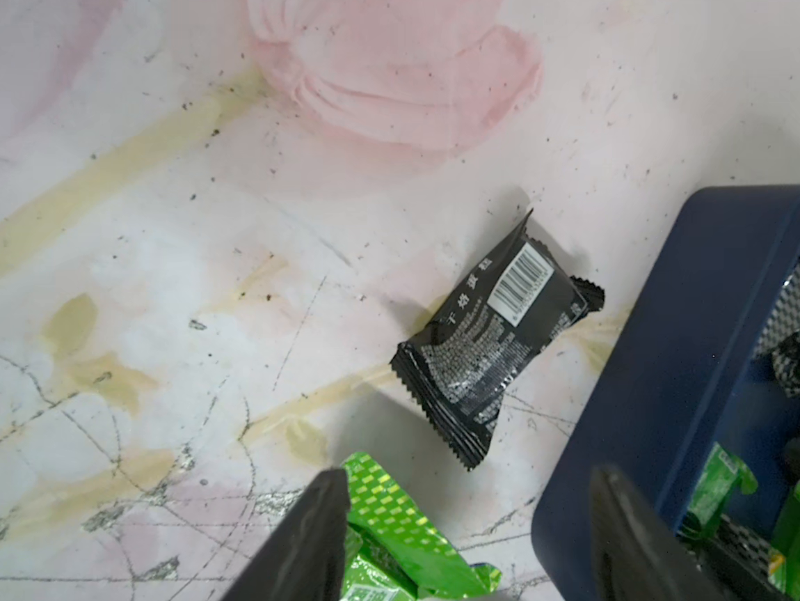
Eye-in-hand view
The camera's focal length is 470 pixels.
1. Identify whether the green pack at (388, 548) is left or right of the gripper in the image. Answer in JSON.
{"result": "left"}
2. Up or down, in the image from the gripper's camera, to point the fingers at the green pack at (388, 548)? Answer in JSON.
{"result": "down"}
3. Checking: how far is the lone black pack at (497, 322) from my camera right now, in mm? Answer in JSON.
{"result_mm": 165}
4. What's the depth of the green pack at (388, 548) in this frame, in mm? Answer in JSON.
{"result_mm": 160}
